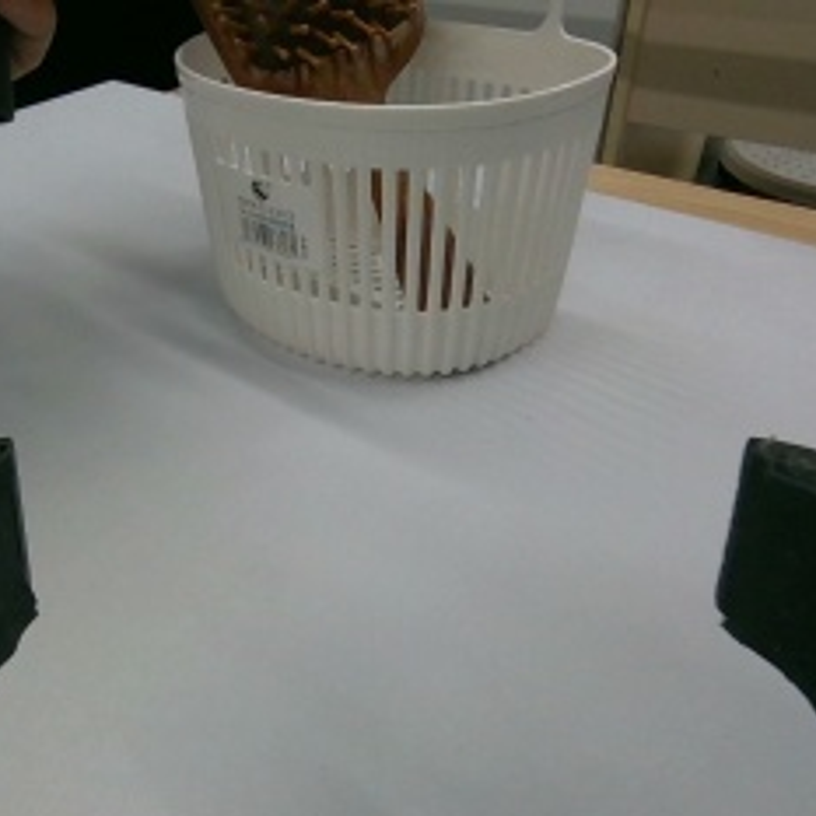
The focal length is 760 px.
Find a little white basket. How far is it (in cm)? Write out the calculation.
Position in the image: (400, 281)
Opposite edges: (209, 216), (585, 179)
Size in pixels = √((585 - 209)² + (216 - 179)²) = 378 px
Physical size ≈ 13.5 cm
Depth = focal length · physical size / size in pixels = 760 · 13.5 / 378 = 27.1 cm
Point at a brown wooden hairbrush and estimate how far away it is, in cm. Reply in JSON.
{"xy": [302, 47], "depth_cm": 27.3}
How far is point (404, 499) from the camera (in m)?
0.238
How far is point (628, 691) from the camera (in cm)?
18.2
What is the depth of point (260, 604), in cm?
20.8
